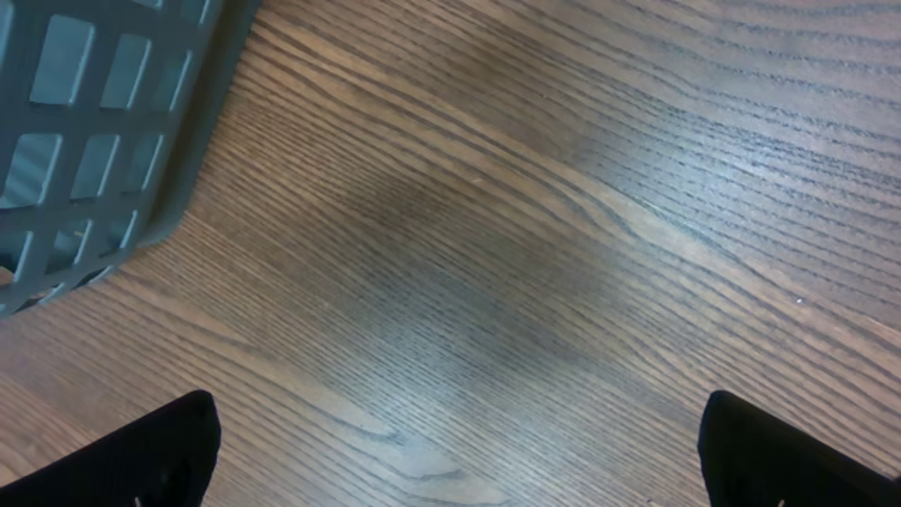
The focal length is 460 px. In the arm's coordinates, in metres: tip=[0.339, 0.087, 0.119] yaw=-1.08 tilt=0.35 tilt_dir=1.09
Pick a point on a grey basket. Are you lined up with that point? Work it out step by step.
Grey basket: pixel (107, 61)
Where the gripper would land: (504, 283)
Gap right in the picture ≈ -0.120 m
Gap up in the picture ≈ 0.083 m
Picture right, in the arm's axes = (cos(yaw), sin(yaw)) = (cos(-1.08), sin(-1.08)) = (0.471, -0.882)
Picture up, in the arm's axes = (-sin(yaw), cos(yaw)) = (0.882, 0.471)
Move = gap right * picture right + gap up * picture up = -0.120 * (0.471, -0.882) + 0.083 * (0.882, 0.471) = (0.017, 0.145) m
New position = tip + move = (0.339, 0.087) + (0.017, 0.145) = (0.356, 0.232) m
Length of the move = sqrt(0.017^2 + 0.145^2) = 0.146 m
Lined up (within 0.02 m)? 0.146 >= 0.02, so no
